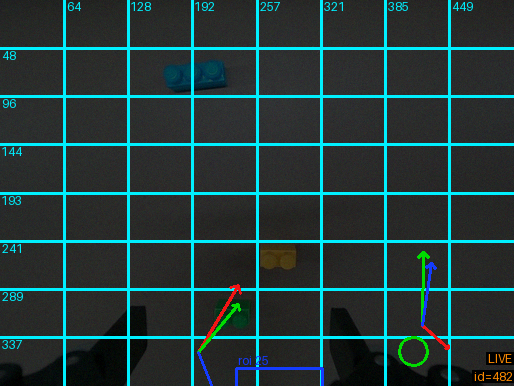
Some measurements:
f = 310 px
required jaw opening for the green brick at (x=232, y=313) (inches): 2.5
